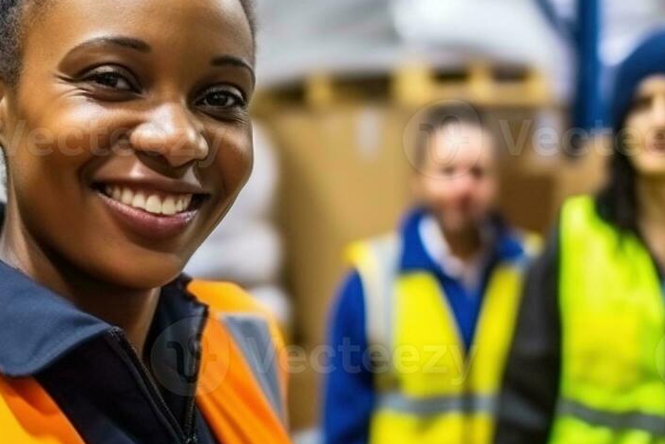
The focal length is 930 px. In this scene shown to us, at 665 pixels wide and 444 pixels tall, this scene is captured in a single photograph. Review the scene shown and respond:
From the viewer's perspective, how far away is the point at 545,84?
4.40m

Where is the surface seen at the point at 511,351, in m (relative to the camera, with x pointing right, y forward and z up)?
(0.45, 2.41, -0.32)

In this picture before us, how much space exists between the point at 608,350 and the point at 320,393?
84.0 inches

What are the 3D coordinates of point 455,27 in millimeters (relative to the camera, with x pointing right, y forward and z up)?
(520, 3975, 830)

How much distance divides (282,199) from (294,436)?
1.12 metres

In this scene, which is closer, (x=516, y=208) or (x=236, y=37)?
(x=236, y=37)

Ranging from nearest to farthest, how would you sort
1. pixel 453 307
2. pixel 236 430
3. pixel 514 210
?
1. pixel 236 430
2. pixel 453 307
3. pixel 514 210

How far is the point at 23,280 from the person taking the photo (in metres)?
1.06

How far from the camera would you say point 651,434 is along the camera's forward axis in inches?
87.7

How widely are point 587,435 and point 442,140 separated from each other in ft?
3.71

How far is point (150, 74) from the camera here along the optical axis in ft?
3.49

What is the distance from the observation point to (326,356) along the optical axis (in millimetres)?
3085

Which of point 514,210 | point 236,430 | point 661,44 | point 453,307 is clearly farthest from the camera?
point 514,210

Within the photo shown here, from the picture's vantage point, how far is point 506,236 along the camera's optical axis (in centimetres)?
309

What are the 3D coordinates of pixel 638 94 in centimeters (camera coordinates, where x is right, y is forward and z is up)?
(75, 236, 32)

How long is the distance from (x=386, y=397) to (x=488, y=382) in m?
0.32

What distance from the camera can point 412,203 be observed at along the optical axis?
3780 mm

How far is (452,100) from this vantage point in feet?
12.7

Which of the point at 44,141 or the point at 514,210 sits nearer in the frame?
the point at 44,141

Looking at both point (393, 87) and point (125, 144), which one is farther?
point (393, 87)

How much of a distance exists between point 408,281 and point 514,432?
71cm

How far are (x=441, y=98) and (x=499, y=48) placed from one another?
15.7 inches

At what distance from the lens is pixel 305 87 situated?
4.54 metres
